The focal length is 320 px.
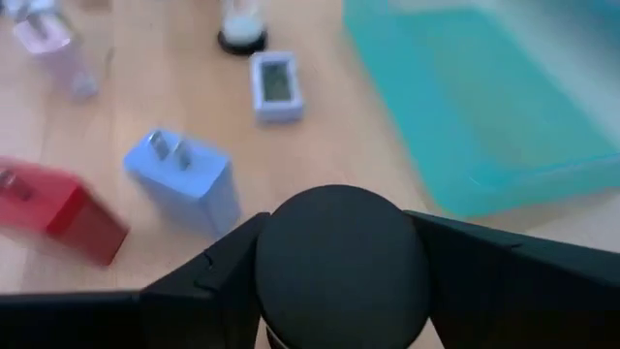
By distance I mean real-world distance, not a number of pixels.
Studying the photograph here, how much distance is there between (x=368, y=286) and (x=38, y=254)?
0.640ft

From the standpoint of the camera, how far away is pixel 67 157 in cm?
21.1

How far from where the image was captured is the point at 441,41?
1.017 ft

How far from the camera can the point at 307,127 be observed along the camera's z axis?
23.9 centimetres

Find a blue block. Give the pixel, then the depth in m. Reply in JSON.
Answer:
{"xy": [184, 181], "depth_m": 0.144}

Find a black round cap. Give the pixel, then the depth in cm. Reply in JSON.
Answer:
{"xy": [341, 257], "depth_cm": 7.8}

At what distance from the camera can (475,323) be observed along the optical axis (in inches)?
2.56

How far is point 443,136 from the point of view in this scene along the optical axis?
179mm

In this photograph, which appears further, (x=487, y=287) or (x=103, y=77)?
(x=103, y=77)

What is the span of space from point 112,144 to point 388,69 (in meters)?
0.210

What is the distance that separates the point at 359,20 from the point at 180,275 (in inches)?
10.94

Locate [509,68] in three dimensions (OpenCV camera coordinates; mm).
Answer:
(187, -99, 293)

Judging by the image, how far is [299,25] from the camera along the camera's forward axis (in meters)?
0.312

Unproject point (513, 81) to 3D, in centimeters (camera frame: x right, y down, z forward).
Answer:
(18.5, -8.4, 28.3)

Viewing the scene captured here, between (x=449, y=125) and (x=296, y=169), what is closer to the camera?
(x=449, y=125)

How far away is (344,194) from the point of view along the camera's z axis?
87 mm

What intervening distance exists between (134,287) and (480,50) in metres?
0.347

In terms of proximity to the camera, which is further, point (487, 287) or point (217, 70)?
point (217, 70)

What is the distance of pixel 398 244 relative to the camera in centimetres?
8.1
